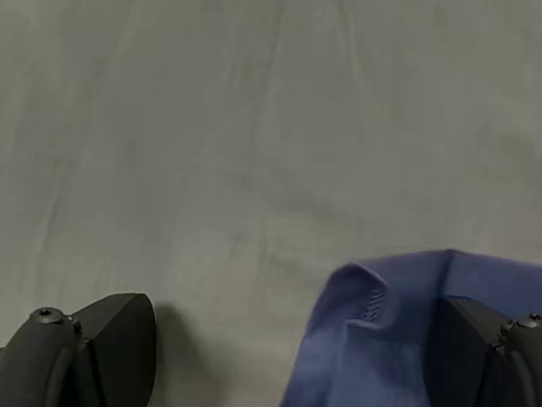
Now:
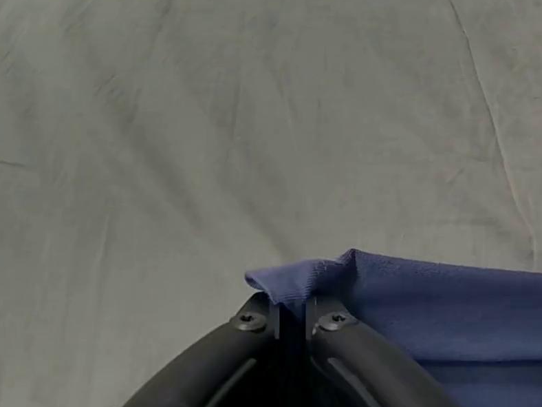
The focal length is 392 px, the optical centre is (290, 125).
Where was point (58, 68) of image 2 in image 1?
out of view
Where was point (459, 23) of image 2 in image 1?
out of view
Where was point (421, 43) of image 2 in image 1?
out of view
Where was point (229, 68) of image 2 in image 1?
out of view
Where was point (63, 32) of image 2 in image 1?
out of view
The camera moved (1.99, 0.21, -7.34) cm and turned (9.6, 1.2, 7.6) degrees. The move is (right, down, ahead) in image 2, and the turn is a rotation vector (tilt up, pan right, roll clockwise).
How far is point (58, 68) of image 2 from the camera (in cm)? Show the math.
Same point in image 1: out of view, so can't triangulate
Depth ≈ 25.0 cm
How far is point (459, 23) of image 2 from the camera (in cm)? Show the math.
Same point in image 1: out of view, so can't triangulate
Depth ≈ 27.2 cm
